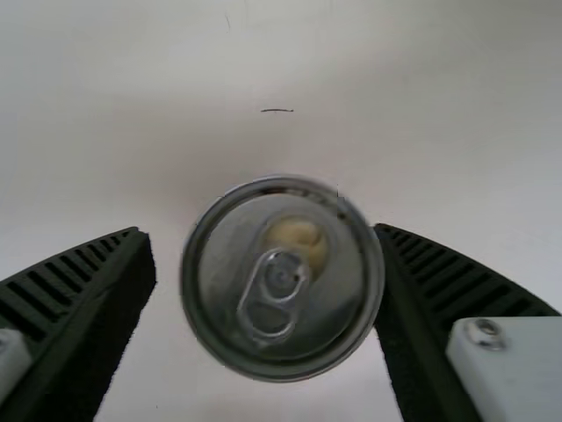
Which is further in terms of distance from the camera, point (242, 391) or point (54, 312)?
point (242, 391)

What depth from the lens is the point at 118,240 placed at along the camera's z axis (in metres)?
0.110

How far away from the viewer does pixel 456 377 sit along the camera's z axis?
0.214 feet

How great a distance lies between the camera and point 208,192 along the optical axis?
0.242 metres

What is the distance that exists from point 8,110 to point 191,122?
5.18 inches

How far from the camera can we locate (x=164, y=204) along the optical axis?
0.790 feet

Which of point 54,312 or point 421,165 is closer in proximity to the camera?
point 54,312

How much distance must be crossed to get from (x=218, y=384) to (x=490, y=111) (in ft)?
0.903

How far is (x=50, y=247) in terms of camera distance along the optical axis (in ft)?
0.780

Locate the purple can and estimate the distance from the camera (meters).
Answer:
[283, 280], 0.095 meters

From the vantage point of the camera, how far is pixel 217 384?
9.23 inches

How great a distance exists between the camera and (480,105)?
24.9 centimetres

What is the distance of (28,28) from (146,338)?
238 millimetres

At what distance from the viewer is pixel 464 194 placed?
0.245m

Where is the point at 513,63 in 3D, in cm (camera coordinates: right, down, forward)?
(17.2, -10.5, 25.1)

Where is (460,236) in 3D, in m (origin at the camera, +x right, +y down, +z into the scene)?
(0.128, 0.022, 0.243)

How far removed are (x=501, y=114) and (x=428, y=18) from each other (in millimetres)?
89
